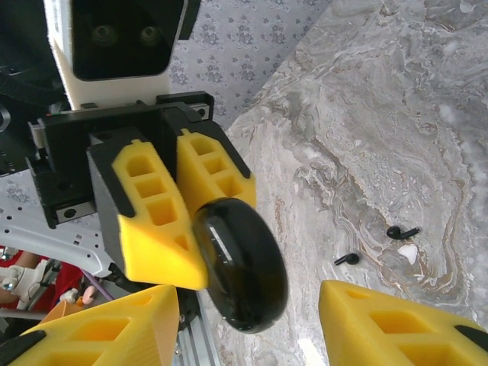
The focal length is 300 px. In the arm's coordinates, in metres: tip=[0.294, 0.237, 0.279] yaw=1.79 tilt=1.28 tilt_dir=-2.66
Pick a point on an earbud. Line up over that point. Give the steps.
Earbud: at (393, 232)
Going straight down, the gripper lands at: (248, 295)
Error right in the picture: about 0.001 m
Error up in the picture: about 0.141 m
Picture right, in the arm's axes = (cos(yaw), sin(yaw)) = (cos(1.79), sin(1.79)) = (-0.217, 0.976)
Picture up, in the arm's axes = (-sin(yaw), cos(yaw)) = (-0.976, -0.217)
Move = error right * picture right + error up * picture up = 0.001 * (-0.217, 0.976) + 0.141 * (-0.976, -0.217) = (-0.138, -0.030) m
Target = tip + move = (0.294, 0.237) + (-0.138, -0.030) = (0.156, 0.207) m
Length of the move = sqrt((-0.138)^2 + (-0.030)^2) = 0.141 m
Lined up before the move (within 0.02 m)? 0.141 >= 0.02, so no
